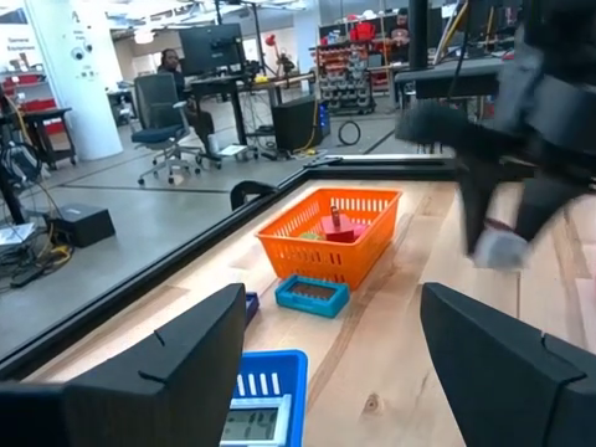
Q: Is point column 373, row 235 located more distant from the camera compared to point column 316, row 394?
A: Yes.
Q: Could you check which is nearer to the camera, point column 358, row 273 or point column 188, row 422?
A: Point column 188, row 422.
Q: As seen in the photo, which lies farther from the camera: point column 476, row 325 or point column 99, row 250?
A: Point column 99, row 250.
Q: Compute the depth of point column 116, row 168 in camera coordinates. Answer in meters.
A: 5.195 m.
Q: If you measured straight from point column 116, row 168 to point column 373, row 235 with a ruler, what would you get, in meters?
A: 5.416 m.
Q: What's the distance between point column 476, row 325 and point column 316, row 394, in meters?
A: 0.223 m.
